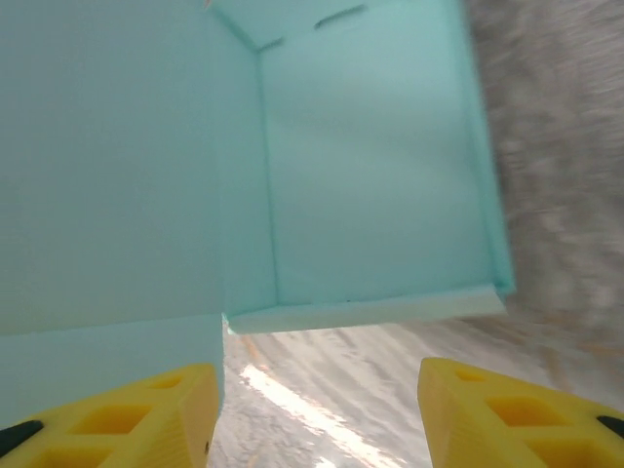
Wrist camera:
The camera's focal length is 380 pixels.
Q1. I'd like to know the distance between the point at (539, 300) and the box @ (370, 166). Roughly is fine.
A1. 9 centimeters.

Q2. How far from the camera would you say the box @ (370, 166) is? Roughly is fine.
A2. 18 centimeters.

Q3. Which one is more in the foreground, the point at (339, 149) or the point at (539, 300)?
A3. The point at (539, 300).

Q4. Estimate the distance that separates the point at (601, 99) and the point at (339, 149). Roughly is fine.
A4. 11 centimeters.

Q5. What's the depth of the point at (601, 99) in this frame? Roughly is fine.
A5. 14 centimeters.

